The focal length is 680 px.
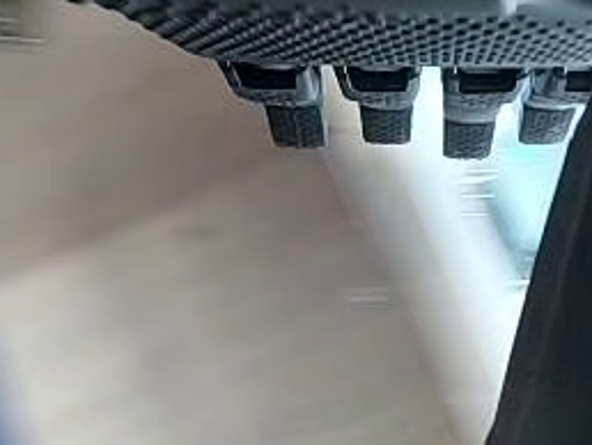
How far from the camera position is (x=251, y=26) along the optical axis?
0.077 m

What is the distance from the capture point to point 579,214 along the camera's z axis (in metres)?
0.053

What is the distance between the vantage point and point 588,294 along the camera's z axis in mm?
52

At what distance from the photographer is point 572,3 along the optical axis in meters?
0.056

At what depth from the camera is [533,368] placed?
5.9 centimetres

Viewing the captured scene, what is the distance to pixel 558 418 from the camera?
0.182ft

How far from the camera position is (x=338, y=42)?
0.276ft
